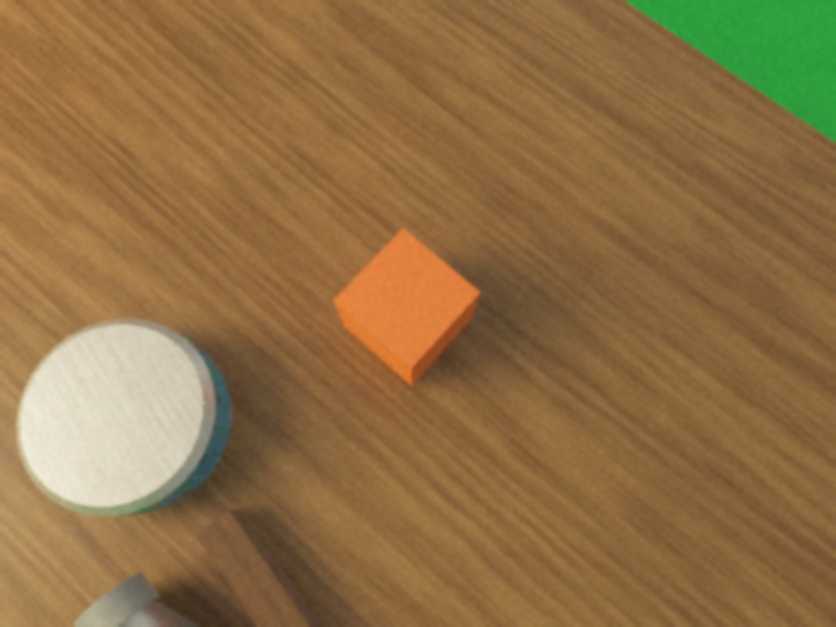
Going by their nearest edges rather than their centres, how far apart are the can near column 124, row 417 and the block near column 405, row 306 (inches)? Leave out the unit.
2.5
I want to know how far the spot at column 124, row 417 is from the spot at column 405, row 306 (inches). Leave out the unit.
5.1
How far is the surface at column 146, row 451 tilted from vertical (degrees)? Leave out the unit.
90
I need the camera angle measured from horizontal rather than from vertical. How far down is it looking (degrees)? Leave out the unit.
75
